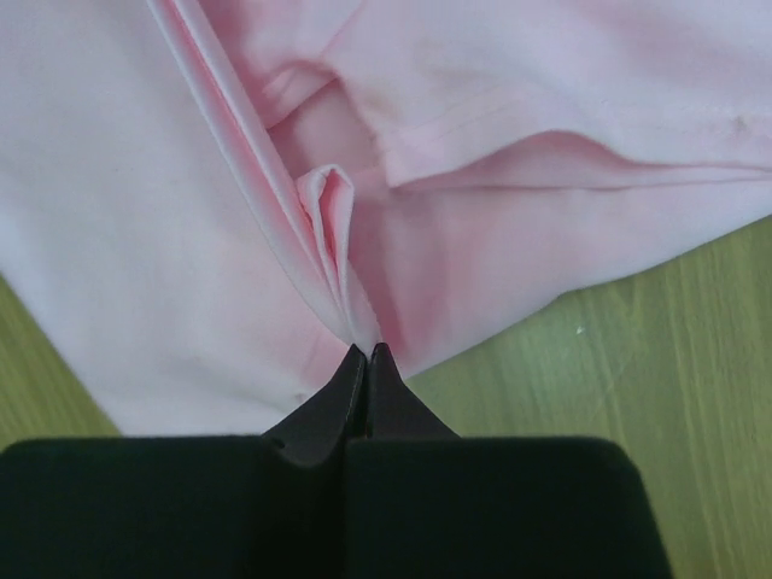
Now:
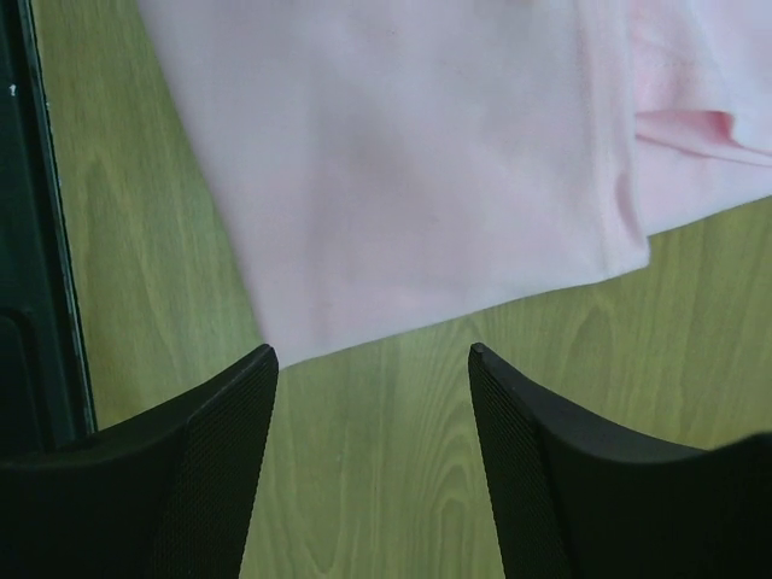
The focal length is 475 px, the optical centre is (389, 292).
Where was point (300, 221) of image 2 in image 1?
hidden
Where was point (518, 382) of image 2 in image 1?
on the gripper
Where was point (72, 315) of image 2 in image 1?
out of view
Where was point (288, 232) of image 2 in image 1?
hidden
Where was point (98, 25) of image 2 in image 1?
out of view
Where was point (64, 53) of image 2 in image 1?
out of view
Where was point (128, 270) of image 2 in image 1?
out of view
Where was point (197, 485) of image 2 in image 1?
on the gripper
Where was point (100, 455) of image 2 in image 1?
on the gripper
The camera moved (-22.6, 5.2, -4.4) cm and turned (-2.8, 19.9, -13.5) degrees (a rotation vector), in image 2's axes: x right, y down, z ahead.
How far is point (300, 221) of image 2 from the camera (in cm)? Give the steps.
Same point in image 1: hidden, so can't triangulate
Estimated depth ~ 20.7 cm
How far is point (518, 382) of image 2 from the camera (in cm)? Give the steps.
Same point in image 1: it moves with the camera, so can't triangulate
Estimated depth ~ 10.8 cm
